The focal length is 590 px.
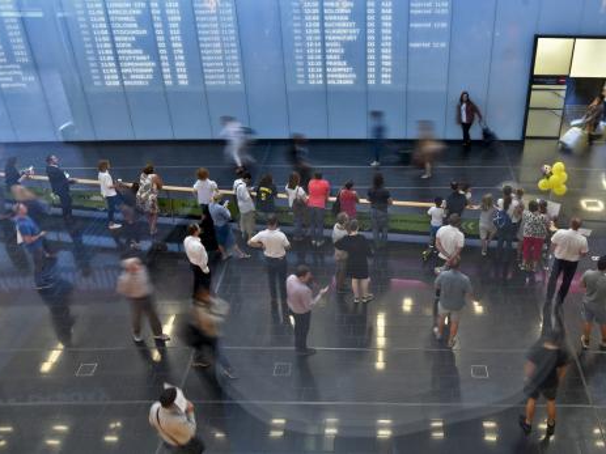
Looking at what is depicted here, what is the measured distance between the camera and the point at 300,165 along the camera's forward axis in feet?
35.5

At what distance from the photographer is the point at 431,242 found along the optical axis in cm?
976

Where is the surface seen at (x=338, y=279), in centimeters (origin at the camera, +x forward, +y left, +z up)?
(889, -54, -80)

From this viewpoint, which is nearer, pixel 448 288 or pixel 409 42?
pixel 448 288

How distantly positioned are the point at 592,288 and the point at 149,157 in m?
11.0

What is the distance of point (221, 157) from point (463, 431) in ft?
32.1

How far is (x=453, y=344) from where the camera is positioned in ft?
25.2

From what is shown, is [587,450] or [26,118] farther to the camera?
[26,118]

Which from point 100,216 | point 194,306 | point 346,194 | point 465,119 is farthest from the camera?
point 465,119

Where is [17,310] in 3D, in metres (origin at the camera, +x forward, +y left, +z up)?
(9.00, 4.32, -1.27)

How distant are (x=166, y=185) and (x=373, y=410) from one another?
7825mm

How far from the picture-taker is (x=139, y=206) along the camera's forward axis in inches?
415

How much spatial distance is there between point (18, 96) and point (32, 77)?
2.36 ft

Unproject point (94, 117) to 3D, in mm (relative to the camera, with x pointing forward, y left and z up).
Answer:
(15542, 5460, 2887)

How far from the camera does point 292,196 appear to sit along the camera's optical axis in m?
9.95

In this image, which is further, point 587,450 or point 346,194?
point 346,194

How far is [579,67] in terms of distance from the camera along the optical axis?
53.8 feet

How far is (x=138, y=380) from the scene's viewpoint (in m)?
7.50

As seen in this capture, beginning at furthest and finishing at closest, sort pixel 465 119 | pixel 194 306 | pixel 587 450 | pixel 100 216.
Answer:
pixel 465 119, pixel 100 216, pixel 194 306, pixel 587 450

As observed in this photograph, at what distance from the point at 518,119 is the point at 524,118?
126mm

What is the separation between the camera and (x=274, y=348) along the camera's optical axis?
7881 millimetres

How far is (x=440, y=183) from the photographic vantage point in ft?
40.7

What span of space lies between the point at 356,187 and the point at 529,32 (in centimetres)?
534
